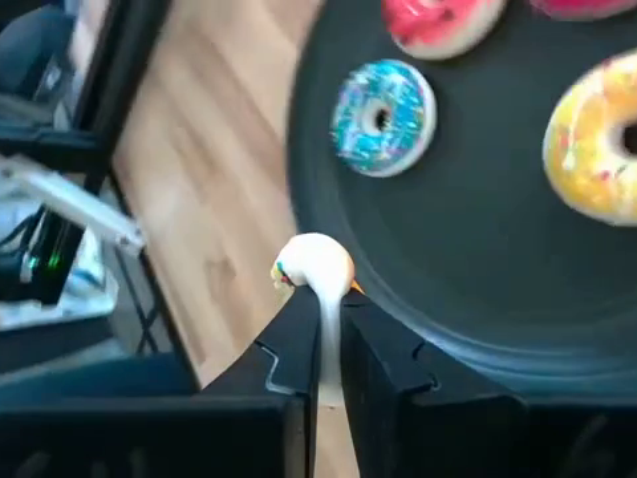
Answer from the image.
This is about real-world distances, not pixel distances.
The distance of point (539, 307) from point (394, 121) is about 3.5 in.
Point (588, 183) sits 5.3 in from the camera.
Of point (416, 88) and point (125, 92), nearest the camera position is point (416, 88).
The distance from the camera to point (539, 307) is 6.3 in.
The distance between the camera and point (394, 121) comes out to 7.0 in.
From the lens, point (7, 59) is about 57.5 in away.
